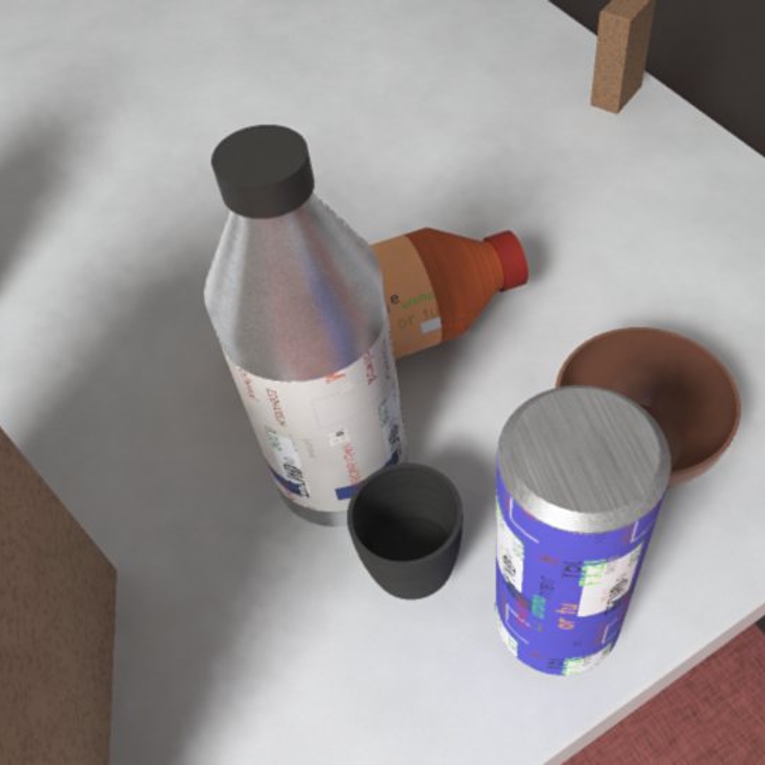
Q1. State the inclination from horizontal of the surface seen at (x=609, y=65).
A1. about 90°

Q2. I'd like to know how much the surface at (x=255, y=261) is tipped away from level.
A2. about 63°

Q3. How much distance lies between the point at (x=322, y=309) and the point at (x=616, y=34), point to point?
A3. about 338mm

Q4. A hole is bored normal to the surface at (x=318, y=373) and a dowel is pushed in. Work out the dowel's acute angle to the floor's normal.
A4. about 90°

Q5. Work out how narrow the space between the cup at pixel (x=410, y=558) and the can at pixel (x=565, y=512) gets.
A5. about 18mm

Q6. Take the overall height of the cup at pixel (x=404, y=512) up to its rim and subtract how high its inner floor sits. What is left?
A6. about 37mm

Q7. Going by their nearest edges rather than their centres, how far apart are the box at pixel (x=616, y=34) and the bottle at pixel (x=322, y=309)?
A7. about 281mm

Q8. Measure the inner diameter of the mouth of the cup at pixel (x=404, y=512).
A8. about 43mm

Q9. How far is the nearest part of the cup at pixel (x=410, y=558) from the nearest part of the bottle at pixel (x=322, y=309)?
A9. about 5mm

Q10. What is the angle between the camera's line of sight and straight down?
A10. about 37°

